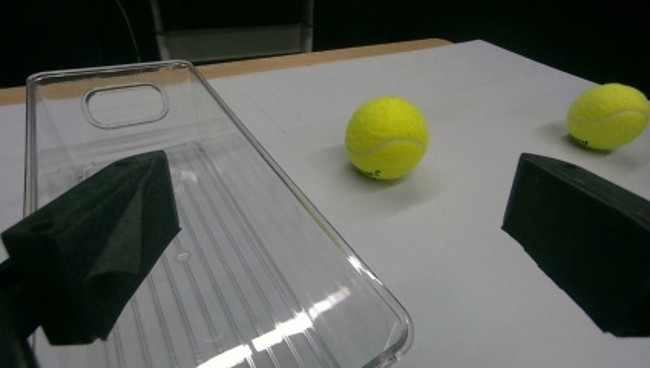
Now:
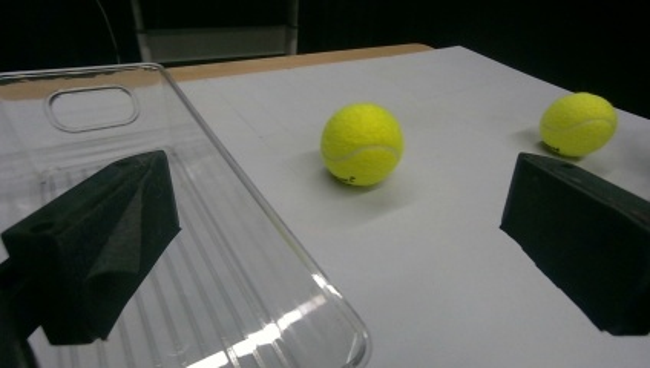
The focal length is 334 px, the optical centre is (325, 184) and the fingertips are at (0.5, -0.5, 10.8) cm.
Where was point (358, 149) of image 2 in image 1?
[384, 142]
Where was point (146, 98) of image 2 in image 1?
[176, 95]
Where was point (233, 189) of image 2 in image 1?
[261, 183]
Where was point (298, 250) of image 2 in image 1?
[335, 239]
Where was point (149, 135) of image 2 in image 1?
[178, 131]
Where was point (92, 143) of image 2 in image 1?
[124, 139]
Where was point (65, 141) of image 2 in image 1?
[99, 138]
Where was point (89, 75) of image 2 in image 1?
[123, 74]
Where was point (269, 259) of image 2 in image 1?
[301, 249]
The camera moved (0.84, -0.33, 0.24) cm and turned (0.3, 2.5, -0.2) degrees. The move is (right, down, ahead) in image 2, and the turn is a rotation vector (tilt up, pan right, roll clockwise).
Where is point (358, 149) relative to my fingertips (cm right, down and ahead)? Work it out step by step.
Match in image 1: (384, 142)
Lens distortion: small, but the shift is too small to rely on once the turn is undone
Depth by eye ≈ 24.6 cm
Right of the camera = (x − centre x) × depth / focal length = (358 − 325) × 24.6 / 334 = 2.4 cm
Down from the camera = (y − centre y) × depth / focal length = (149 − 184) × 24.6 / 334 = -2.6 cm
From the fingertips = (right, down, depth) − fingertips = (2.4, -2.6, 24.6) − (0.5, -0.5, 10.8) = (1.9, -2.1, 13.8) cm
Between the fingers? no
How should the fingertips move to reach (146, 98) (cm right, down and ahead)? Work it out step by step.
Match in image 1: (176, 95)
Lens distortion: small
Without the rotation = (176, 95) rotated by (-0.3, -2.5, 0.2) degrees = (159, 94)
Disparity in x = 159 − 146 = 13 px
Pixels from centre = 159 − 325 = -166 px
Depth = (focal length × move right − pixels from centre × move ahead) / disparity = (334 × 0.84 − (-166) × 0.24) / 13 = (280.56 − (-39.84)) / 13 = 320.4 / 13 = 24.6 cm
Right of the camera = (x − centre x) × depth / focal length = (146 − 325) × 24.6 / 334 = -13.2 cm
Down from the camera = (y − centre y) × depth / focal length = (98 − 184) × 24.6 / 334 = -6.3 cm
From the fingertips = (right, down, depth) − fingertips = (-13.2, -6.3, 24.6) − (0.5, -0.5, 10.8) = (-13.7, -5.8, 13.8) cm
Between the fingers? no
